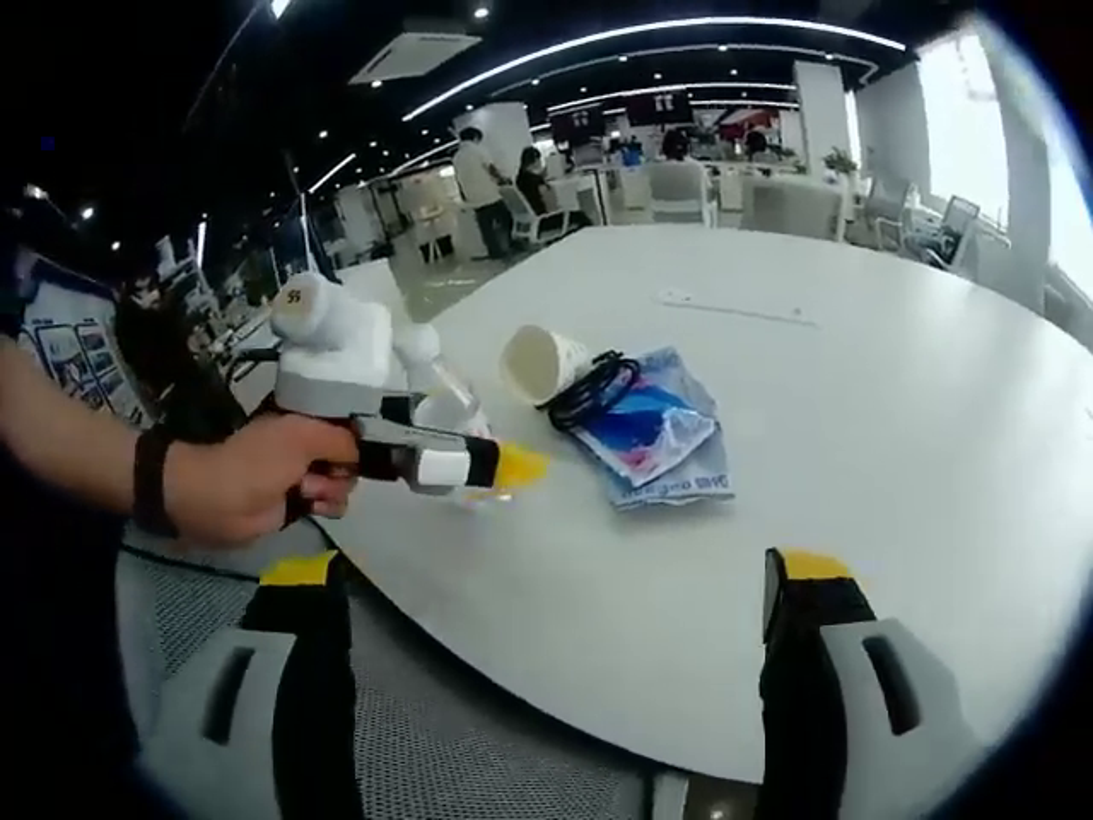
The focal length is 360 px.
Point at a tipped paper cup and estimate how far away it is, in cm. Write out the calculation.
Pixel: (543, 363)
Endpoints: (516, 330), (566, 386)
Apparent size = √((566 − 516)² + (386 − 330)²) = 75 px
True size ≈ 7.6 cm
Distance = focal length × true size ÷ apparent size = 360 × 7.6 ÷ 75 = 36.5 cm
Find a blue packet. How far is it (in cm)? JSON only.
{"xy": [658, 436], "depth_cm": 28.9}
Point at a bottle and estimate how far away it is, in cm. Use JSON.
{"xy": [441, 397], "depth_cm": 26.0}
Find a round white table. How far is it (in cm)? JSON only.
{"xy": [854, 342], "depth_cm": 38.8}
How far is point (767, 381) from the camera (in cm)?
37.4
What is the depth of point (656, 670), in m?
0.181
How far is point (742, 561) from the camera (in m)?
0.227
